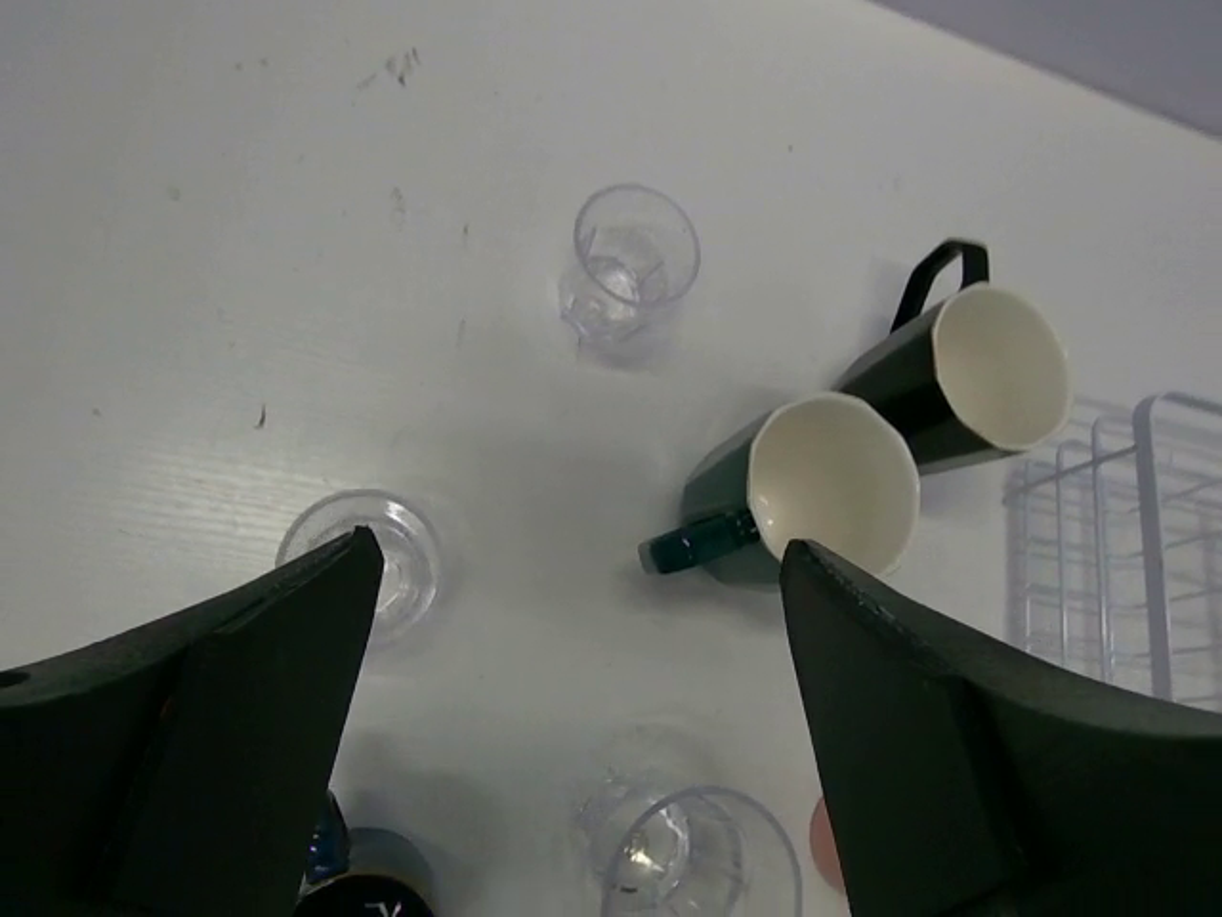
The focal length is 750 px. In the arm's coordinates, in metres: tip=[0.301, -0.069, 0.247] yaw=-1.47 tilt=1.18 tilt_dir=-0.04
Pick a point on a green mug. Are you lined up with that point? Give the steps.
Green mug: pixel (821, 469)
Where the gripper would land if it went straight down: (444, 621)
Offset right in the picture ≈ 0.139 m
Offset up in the picture ≈ 0.060 m
Picture right, in the arm's axes = (cos(yaw), sin(yaw)) = (cos(-1.47), sin(-1.47)) = (0.101, -0.995)
Picture up, in the arm's axes = (-sin(yaw), cos(yaw)) = (0.995, 0.101)
Move = offset right * picture right + offset up * picture up = 0.139 * (0.101, -0.995) + 0.060 * (0.995, 0.101) = (0.074, -0.132) m
Goal = tip + move = (0.301, -0.069) + (0.074, -0.132) = (0.375, -0.201) m
Length of the move = sqrt(0.074^2 + (-0.132)^2) = 0.151 m
Lined up (within 0.02 m)? 0.151 >= 0.02, so no
